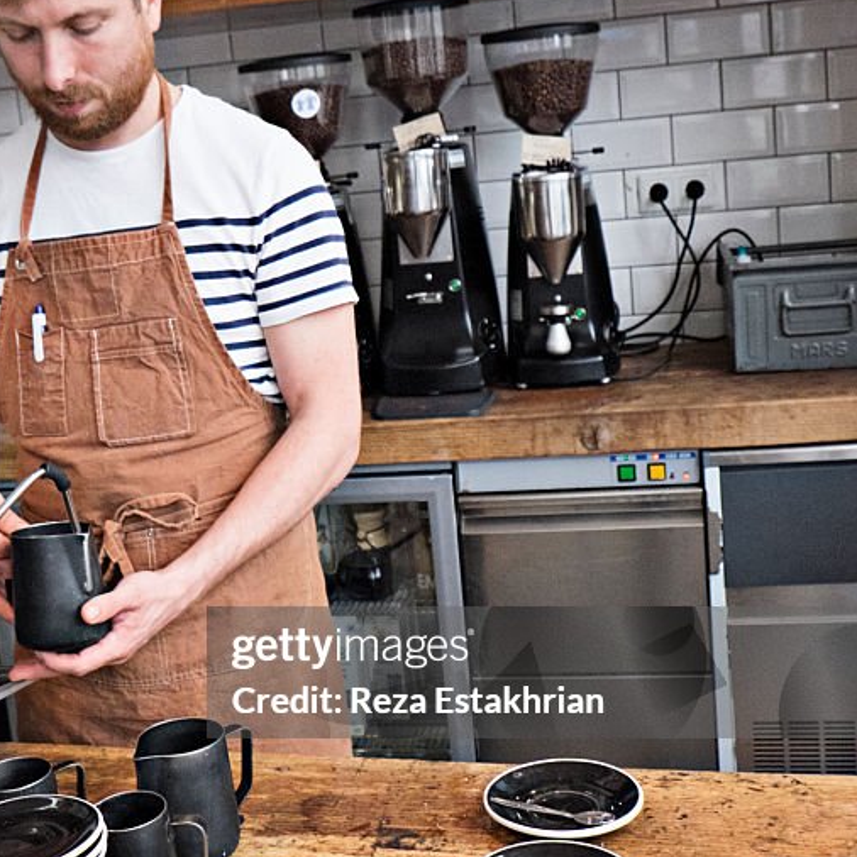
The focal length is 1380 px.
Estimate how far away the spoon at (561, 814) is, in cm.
129.0
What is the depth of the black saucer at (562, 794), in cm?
132.0
